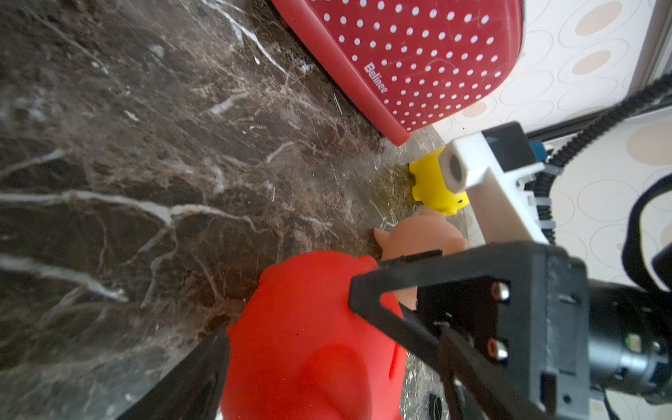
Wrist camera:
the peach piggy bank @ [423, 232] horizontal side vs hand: right
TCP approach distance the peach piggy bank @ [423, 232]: 16.9 centimetres
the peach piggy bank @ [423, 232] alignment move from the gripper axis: 10.5 centimetres to the right; 5.7 centimetres down
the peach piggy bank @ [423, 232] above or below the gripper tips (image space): above
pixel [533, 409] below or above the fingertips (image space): below
